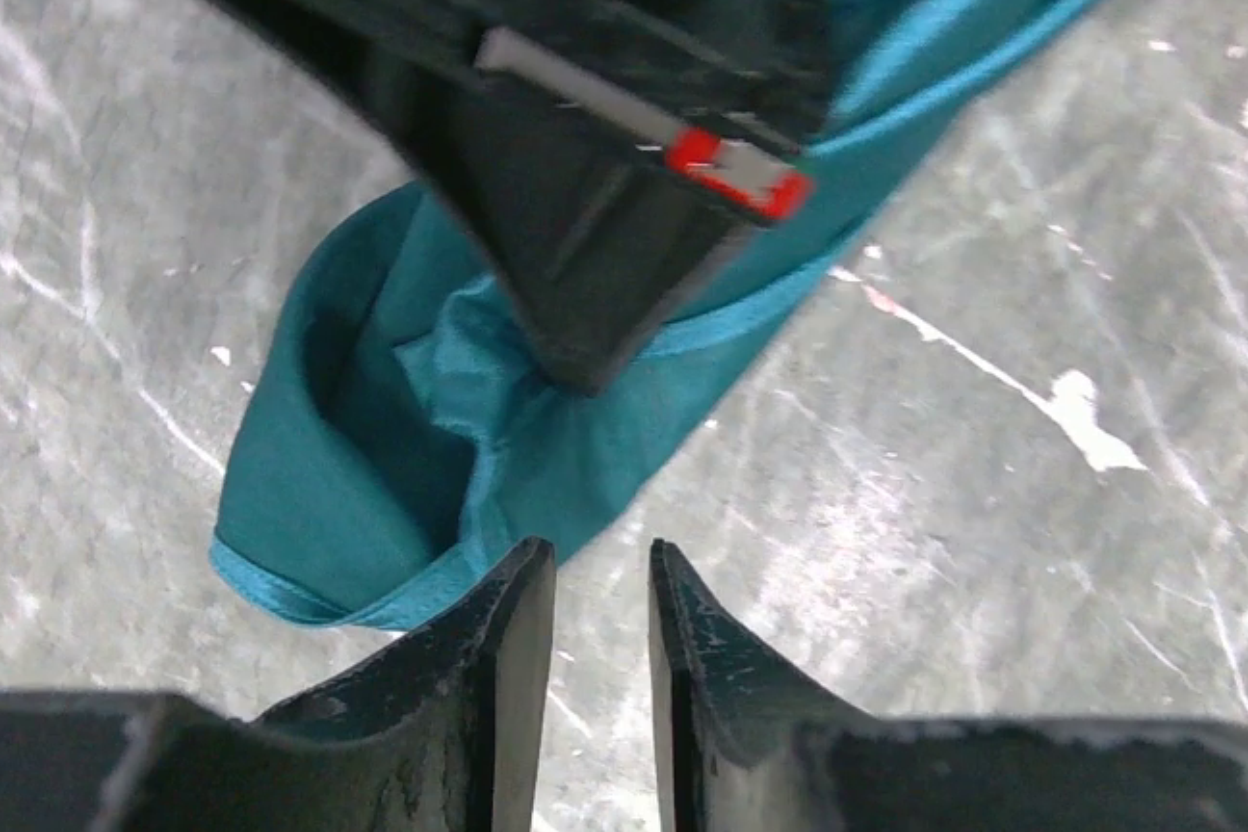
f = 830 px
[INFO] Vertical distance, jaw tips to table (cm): 7.1
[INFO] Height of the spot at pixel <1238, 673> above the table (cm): 0.0
